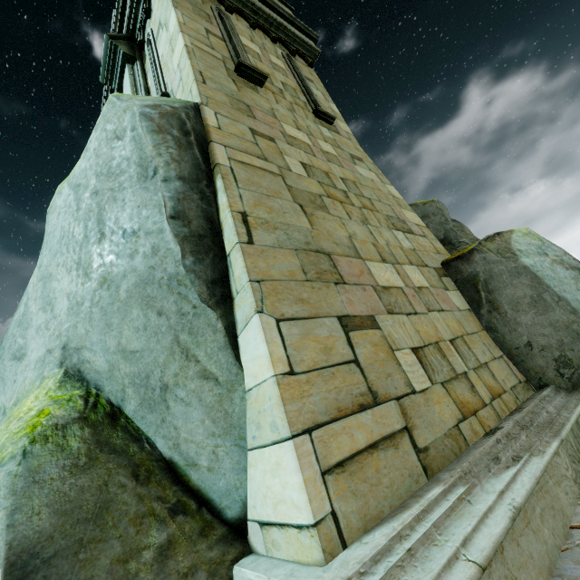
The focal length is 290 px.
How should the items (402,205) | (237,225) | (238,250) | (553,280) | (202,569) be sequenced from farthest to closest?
(402,205)
(553,280)
(237,225)
(238,250)
(202,569)

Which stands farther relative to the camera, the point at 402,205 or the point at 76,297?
the point at 402,205

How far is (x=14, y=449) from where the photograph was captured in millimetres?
1538

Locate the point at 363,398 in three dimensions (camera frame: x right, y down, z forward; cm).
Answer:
(47, 68, 183)

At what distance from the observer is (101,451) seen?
164 centimetres

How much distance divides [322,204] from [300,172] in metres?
0.54

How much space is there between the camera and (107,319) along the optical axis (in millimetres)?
2086

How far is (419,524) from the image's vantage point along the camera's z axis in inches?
53.3

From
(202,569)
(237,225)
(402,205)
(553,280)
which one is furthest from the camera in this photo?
(402,205)

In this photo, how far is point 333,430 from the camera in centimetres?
158

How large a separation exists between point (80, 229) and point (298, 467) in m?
2.52

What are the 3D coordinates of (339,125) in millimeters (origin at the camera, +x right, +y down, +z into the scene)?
(991, -3301, 5820)

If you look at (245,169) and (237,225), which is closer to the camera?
(237,225)

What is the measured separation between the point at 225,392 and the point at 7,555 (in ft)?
3.56

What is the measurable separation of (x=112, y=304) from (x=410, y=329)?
2449mm

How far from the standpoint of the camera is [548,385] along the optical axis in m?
3.36

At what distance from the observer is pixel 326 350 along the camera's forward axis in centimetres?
191

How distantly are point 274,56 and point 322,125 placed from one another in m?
1.96

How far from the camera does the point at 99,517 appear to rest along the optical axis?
4.63 ft

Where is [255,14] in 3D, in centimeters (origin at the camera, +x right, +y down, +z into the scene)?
(-73, -581, 610)

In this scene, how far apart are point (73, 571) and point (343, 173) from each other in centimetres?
454

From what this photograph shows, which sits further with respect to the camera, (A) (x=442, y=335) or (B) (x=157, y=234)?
(A) (x=442, y=335)

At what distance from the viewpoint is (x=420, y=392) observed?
2176 mm
